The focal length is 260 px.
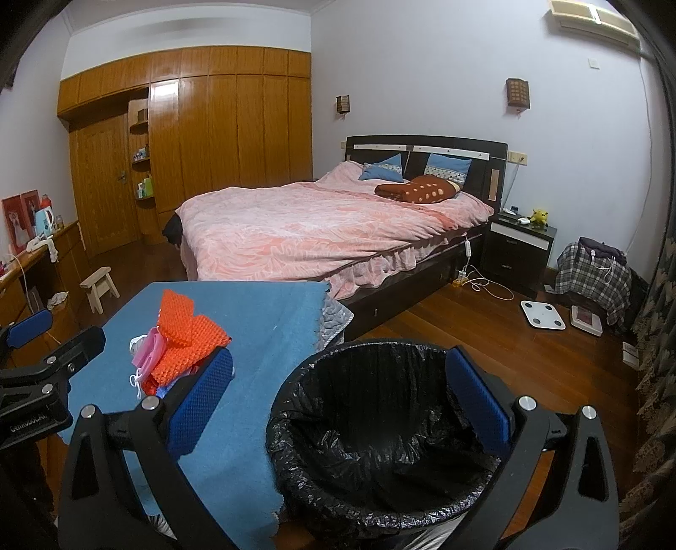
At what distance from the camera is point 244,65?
7.732 ft

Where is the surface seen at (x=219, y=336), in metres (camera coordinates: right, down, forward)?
(-0.191, 0.094, 0.374)

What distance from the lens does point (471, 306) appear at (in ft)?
4.664

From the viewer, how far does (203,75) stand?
211.2cm

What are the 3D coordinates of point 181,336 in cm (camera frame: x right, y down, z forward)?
(-24.3, 9.1, 33.9)

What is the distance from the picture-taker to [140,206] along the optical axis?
8.193ft

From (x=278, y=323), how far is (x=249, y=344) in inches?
3.27

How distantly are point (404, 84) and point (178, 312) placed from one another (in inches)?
109.35

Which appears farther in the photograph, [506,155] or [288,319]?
[506,155]

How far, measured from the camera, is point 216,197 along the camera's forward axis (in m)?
1.743

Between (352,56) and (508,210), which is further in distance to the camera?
(352,56)

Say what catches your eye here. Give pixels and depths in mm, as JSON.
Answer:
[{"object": "black-lined bin", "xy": [380, 436], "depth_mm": 426}]

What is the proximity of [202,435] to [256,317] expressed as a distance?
0.988 feet

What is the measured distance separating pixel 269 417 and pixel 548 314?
1696 mm

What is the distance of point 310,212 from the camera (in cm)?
131.4

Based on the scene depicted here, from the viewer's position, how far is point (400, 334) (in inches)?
48.81

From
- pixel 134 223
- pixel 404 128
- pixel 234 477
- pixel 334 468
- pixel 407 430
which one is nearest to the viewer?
pixel 234 477

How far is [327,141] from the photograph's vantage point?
10.558 feet
